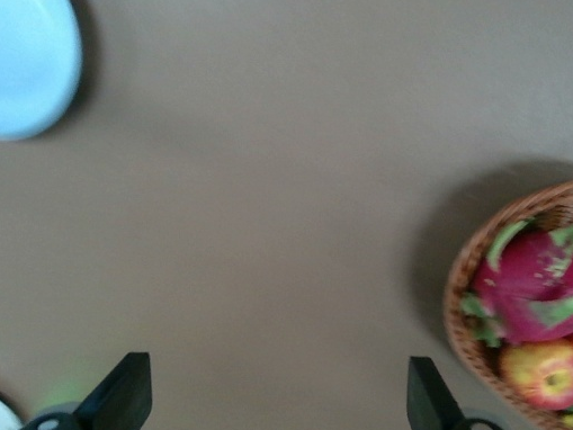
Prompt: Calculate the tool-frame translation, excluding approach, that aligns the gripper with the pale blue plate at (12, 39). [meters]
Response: Left: 0.28 m; up: 0.21 m.

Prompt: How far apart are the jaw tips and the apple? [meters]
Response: Approx. 0.34 m.

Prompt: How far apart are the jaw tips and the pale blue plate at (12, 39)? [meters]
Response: Approx. 0.45 m.

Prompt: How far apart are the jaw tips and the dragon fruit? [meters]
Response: Approx. 0.29 m.

